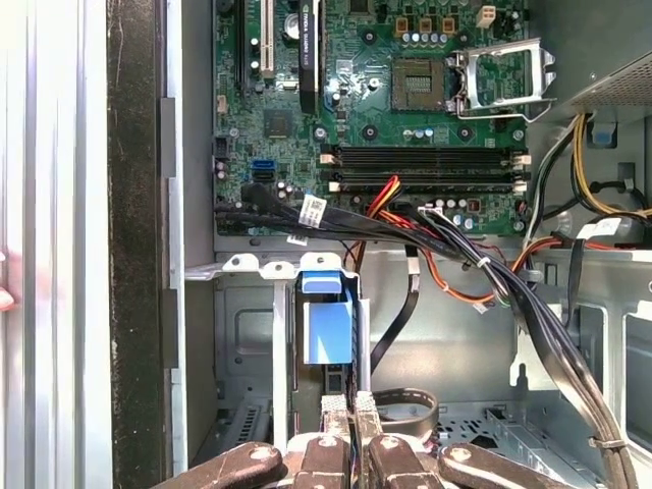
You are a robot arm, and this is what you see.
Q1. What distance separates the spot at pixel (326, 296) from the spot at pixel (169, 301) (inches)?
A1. 2.6 inches.

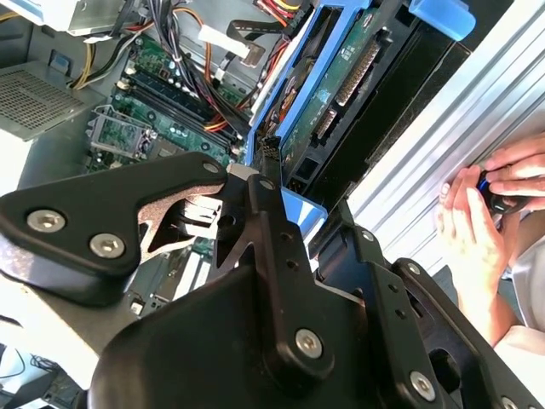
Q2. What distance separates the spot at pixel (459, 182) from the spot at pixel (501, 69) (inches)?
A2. 5.5 inches.

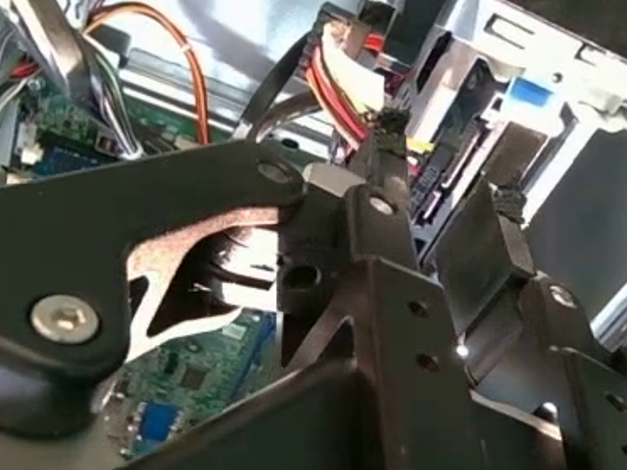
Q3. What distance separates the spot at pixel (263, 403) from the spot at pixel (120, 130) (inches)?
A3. 8.5 inches.

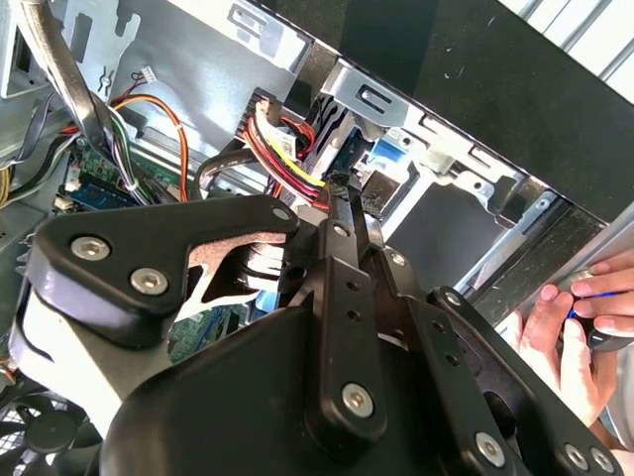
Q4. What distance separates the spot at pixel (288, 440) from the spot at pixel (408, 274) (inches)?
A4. 2.9 inches.

